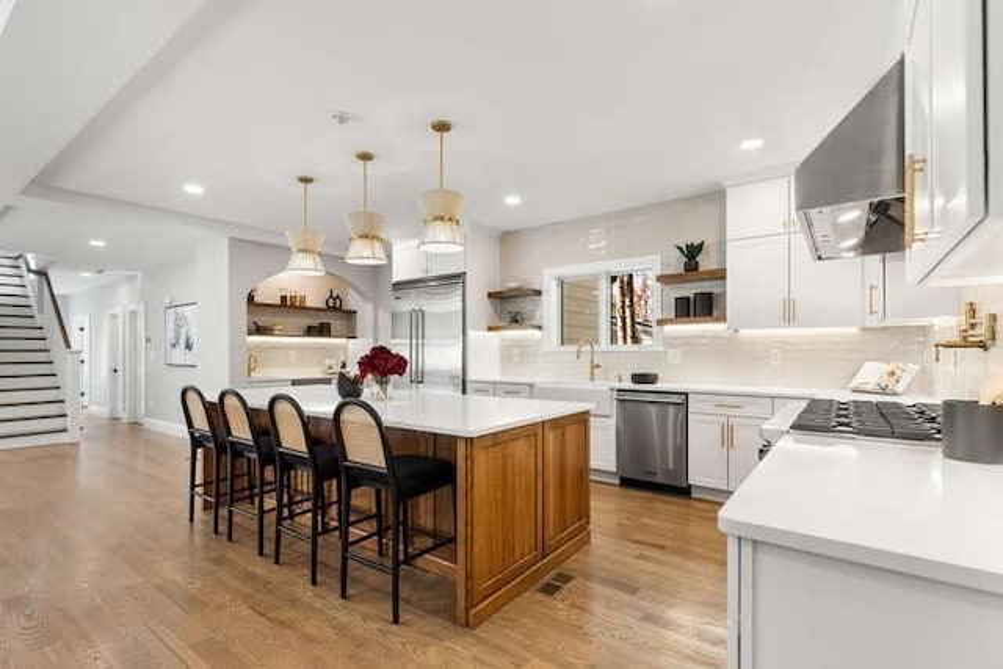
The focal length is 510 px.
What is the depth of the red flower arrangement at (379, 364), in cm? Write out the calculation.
Endpoints: (357, 364), (408, 364)
Real span ≈ 32.8 cm
Span in the image = 408 - 357 = 51 px
Distance from the camera = focal length * real span / span in the image = 510 * 32.8 / 51 = 328.0 cm
